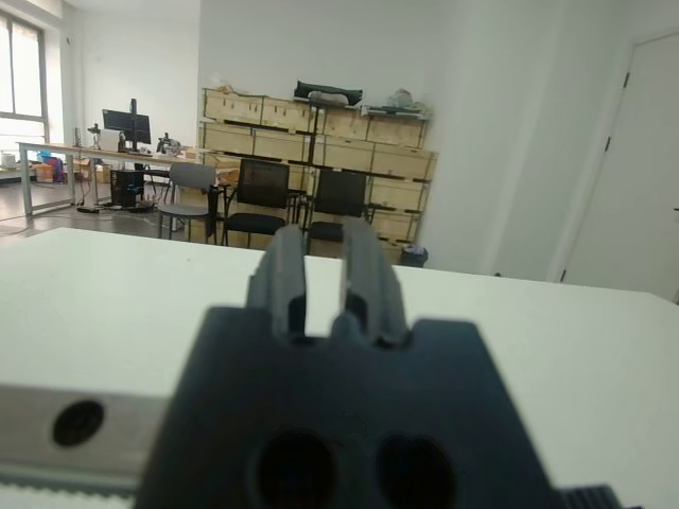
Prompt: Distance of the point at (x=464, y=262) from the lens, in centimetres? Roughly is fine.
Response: about 256 cm

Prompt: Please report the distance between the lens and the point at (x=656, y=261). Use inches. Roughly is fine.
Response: about 67 in

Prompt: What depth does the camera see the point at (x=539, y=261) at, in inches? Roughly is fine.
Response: about 93 in

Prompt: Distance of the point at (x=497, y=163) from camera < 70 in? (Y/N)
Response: N

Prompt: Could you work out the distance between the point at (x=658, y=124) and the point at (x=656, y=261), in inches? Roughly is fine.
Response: about 31 in

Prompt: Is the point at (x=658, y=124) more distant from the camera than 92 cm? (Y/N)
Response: Y

